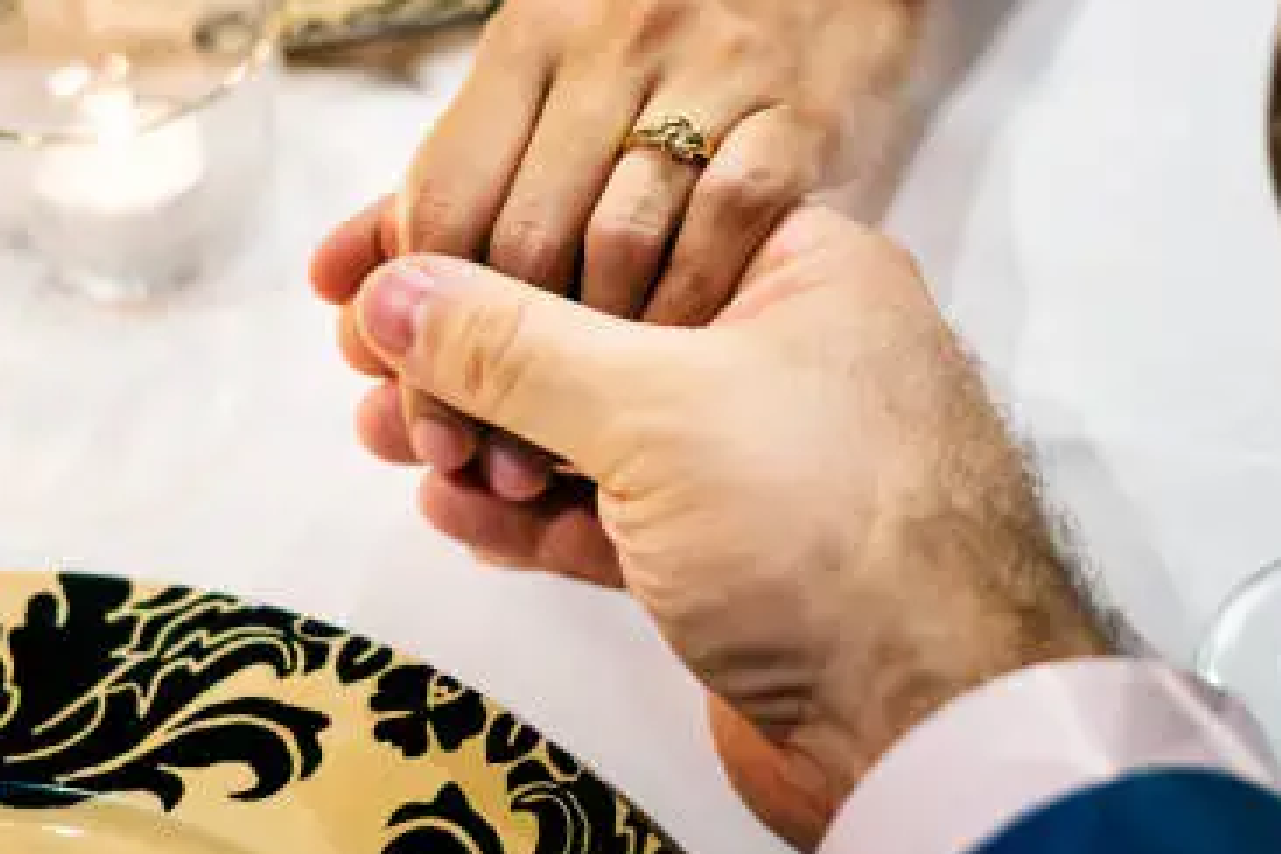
the lit candle @ (120, 159) how wide
32 mm.

I want to know how far the glass votive holder @ (106, 89) is from the camera.
714 mm.

What's the 3D distance the glass votive holder @ (106, 89) to the lit candle @ (120, 159)?
45 mm.

